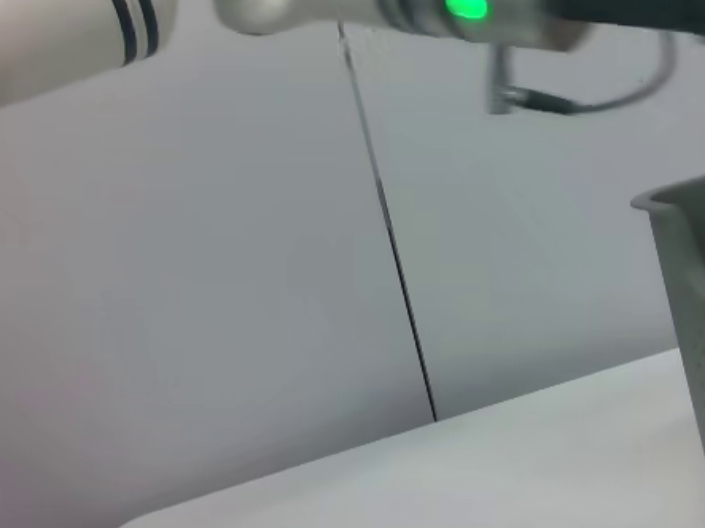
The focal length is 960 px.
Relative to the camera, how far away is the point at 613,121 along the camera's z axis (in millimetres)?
843

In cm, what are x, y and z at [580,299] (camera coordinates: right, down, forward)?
(20.8, 3.3, 87.1)

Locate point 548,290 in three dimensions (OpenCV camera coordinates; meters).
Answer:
(0.177, 0.024, 0.867)

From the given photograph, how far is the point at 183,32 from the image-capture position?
78.8 cm

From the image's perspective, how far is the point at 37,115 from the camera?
0.775 metres

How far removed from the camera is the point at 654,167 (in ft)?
2.803

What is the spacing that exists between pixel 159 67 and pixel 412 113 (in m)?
0.212

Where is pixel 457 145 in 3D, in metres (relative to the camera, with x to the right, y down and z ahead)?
(0.091, -0.103, 0.835)

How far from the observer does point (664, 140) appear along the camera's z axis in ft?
2.788

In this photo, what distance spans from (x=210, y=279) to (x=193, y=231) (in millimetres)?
42

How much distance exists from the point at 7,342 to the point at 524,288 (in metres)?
0.439

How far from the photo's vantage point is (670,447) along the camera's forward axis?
0.659m

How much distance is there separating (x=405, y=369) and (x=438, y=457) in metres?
0.125

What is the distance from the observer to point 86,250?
79.2 centimetres

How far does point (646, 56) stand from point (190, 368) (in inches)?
18.76

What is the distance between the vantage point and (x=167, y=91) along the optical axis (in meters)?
0.795

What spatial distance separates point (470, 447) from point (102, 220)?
1.136 feet

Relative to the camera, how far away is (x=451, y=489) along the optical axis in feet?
2.247
